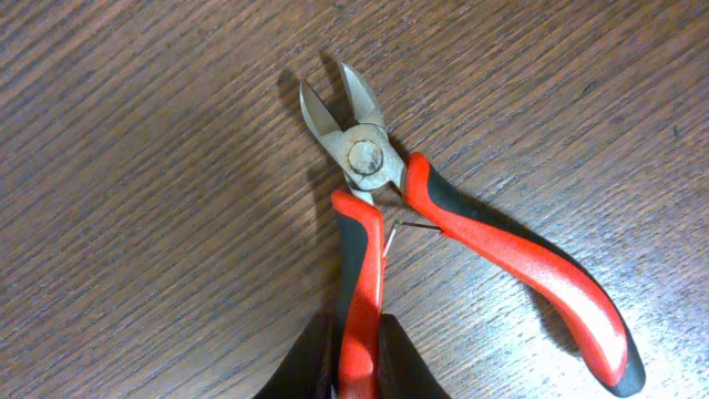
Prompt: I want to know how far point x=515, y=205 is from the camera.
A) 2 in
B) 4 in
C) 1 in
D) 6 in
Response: B

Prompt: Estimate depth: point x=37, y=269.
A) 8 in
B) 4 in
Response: B

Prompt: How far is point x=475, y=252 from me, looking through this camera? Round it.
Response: 4 in

